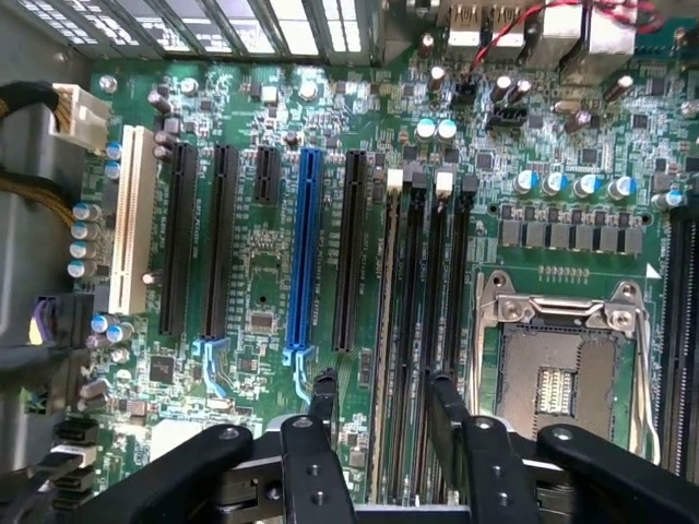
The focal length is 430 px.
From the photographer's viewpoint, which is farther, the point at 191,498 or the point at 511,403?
the point at 511,403

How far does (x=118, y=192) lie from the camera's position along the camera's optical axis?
0.203 metres

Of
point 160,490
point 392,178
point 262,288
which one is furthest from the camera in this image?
point 262,288

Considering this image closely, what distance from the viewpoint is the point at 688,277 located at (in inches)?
7.21

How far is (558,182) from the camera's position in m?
0.183

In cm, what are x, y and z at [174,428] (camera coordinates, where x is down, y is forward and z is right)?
(7.5, 19.7, -8.0)

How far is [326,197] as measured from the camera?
0.657 feet

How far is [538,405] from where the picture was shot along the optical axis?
188mm

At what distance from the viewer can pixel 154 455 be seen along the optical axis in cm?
19.3

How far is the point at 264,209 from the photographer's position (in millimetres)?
203

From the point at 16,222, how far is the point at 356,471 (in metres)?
0.186

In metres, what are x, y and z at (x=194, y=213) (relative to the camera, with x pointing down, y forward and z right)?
(-0.026, 0.205, -0.073)

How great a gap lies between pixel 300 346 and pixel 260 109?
4.44 inches

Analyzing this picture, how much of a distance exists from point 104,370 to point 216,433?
13.7 centimetres

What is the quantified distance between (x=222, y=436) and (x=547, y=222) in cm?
16.0

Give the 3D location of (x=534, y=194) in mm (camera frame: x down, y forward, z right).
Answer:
(-32, 192, 83)

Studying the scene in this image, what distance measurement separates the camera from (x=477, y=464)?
0.289 ft

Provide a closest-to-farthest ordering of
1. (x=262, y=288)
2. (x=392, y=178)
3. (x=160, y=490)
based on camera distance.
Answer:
(x=160, y=490) < (x=392, y=178) < (x=262, y=288)

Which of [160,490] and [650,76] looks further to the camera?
[650,76]

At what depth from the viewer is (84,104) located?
0.626ft

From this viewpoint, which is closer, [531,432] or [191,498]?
[191,498]

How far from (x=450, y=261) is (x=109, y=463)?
190 millimetres
